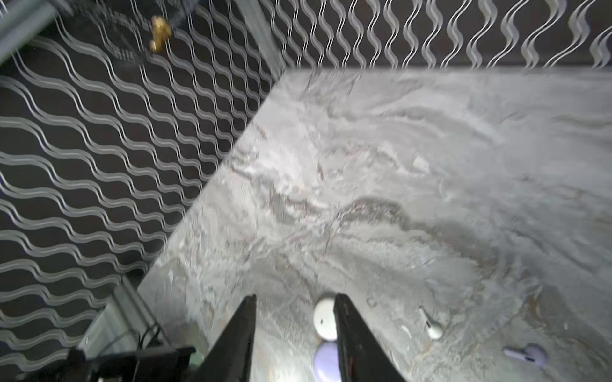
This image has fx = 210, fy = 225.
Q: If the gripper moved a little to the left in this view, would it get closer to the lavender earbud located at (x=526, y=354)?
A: no
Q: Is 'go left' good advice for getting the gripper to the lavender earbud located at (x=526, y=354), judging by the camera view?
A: no
